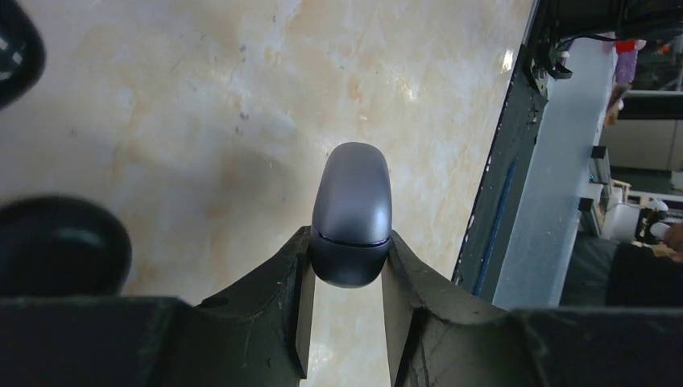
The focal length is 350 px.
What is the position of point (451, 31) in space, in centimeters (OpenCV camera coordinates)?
(8.0, -12.5, 26.7)

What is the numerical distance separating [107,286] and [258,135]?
8.3 cm

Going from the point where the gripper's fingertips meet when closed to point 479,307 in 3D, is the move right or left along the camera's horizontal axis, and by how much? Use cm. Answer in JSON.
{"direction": "right", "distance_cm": 2.6}

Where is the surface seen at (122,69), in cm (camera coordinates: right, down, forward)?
(-7.5, -4.2, 11.6)

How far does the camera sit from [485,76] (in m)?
0.324

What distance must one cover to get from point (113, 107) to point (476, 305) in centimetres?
12.5

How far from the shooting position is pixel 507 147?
393 millimetres

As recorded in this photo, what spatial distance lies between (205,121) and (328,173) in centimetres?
5.8

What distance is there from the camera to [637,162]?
12.391 feet

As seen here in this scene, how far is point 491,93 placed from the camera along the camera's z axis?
0.341 m

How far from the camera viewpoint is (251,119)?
0.154 metres

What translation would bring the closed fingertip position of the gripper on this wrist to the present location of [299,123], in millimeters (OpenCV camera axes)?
(-24, -54, 25)

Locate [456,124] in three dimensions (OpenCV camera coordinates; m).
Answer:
(0.093, -0.059, 0.297)

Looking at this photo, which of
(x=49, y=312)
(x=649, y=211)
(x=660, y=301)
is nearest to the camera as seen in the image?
(x=49, y=312)

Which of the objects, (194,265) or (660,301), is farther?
(660,301)

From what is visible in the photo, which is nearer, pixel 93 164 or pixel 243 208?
pixel 93 164

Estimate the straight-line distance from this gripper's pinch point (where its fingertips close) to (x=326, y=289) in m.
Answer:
0.072

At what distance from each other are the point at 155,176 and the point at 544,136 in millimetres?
504

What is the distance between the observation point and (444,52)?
264 millimetres

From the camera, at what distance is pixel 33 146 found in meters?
0.102

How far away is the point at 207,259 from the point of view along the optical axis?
149mm

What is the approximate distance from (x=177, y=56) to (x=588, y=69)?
73.1cm

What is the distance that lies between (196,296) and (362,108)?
13.3cm

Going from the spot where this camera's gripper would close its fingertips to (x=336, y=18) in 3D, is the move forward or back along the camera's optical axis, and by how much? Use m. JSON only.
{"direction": "forward", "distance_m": 0.032}

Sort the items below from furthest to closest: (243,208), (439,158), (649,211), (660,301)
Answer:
(649,211) > (660,301) > (439,158) > (243,208)

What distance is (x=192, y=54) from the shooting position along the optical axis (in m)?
0.131

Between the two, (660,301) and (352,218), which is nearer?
(352,218)
